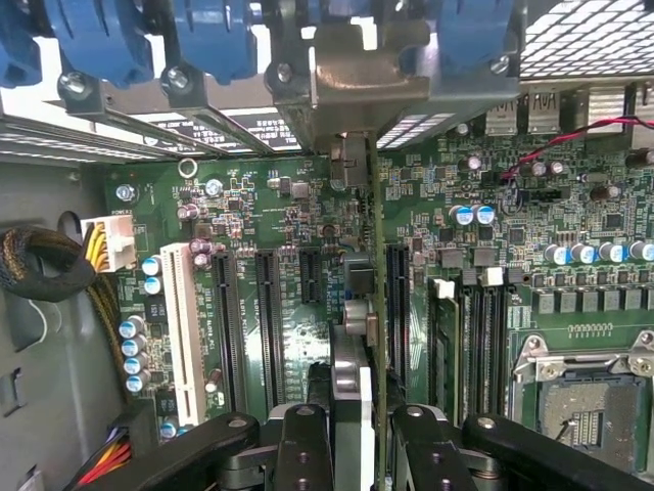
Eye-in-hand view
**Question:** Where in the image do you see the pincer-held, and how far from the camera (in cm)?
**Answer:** 359,429, 12 cm

